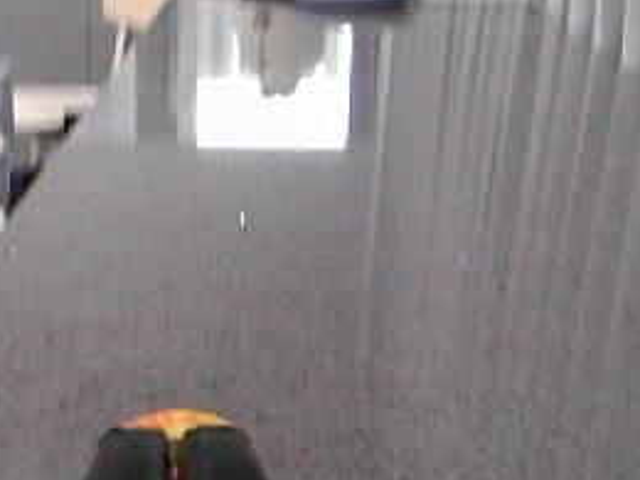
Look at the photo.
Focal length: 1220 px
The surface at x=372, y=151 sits one thousand one hundred eighty-four millimetres from the camera.
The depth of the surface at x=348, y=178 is one thousand eighty-four millimetres.
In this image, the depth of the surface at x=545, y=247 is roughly nine hundred twenty-one millimetres.
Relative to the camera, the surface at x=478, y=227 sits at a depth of nine hundred fifty-nine millimetres.
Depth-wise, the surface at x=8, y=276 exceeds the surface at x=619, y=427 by one hundred fifty-eight millimetres.
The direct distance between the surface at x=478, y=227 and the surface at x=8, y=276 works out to three hundred sixty-seven millimetres.
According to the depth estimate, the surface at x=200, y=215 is nine hundred sixty-two millimetres from the camera.
